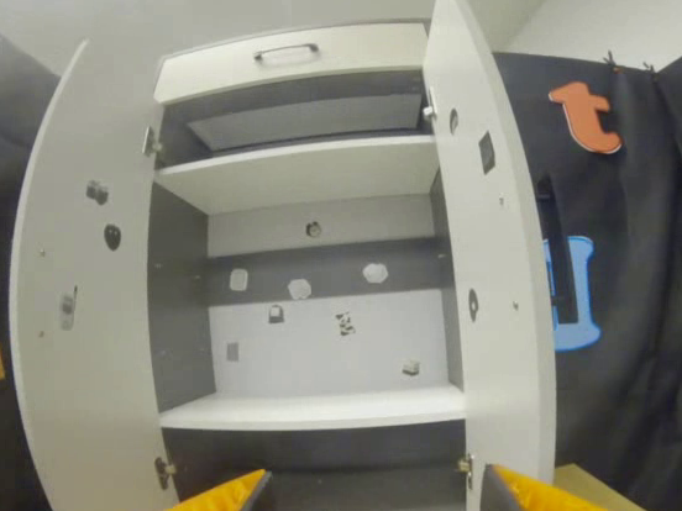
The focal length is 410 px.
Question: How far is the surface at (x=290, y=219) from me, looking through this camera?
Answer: 83.4 centimetres

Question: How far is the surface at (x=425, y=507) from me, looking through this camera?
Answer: 51.0 centimetres

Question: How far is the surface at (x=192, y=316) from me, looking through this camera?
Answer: 72.5 centimetres

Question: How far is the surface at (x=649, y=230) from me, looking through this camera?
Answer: 76.8 centimetres

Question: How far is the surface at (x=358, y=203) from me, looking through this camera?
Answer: 82.2 centimetres

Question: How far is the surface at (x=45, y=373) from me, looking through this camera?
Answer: 32.8 centimetres

